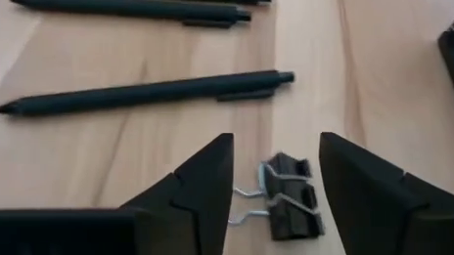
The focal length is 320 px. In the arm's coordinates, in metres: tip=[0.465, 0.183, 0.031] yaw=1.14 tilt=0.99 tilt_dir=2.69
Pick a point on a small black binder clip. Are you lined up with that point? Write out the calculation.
Small black binder clip: at (286, 189)
Where the gripper would land if lowered vertically: (265, 182)
Gap right in the image ≈ 0.009 m
Gap up in the image ≈ -0.003 m
Image right, in the arm's axes = (cos(yaw), sin(yaw)) = (cos(1.14), sin(1.14)) = (0.418, 0.909)
Image up, in the arm's axes = (-sin(yaw), cos(yaw)) = (-0.909, 0.418)
Move = gap right · image right + gap up · image up = 0.009 · (0.418, 0.909) + (-0.003) · (-0.909, 0.418) = (0.006, 0.007) m
Target = tip + move = (0.465, 0.183) + (0.006, 0.007) = (0.471, 0.190) m
Distance to move = √(0.006² + 0.007²) = 0.009 m
Lined up (within 0.02 m)? 0.009 < 0.02, so yes
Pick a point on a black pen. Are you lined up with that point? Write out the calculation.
Black pen: at (247, 85)
Where the gripper would land if lowered vertically: (265, 182)
Gap right in the image ≈ -0.009 m
Gap up in the image ≈ 0.049 m
Image right, in the arm's axes = (cos(yaw), sin(yaw)) = (cos(1.14), sin(1.14)) = (0.418, 0.909)
Image up, in the arm's axes = (-sin(yaw), cos(yaw)) = (-0.909, 0.418)
Move = gap right · image right + gap up · image up = -0.009 · (0.418, 0.909) + 0.049 · (-0.909, 0.418) = (-0.048, 0.012) m
Target = tip + move = (0.465, 0.183) + (-0.048, 0.012) = (0.417, 0.195) m
Distance to move = √((-0.048)² + 0.012²) = 0.049 m
Lined up (within 0.02 m)? 0.049 ≥ 0.02, so no
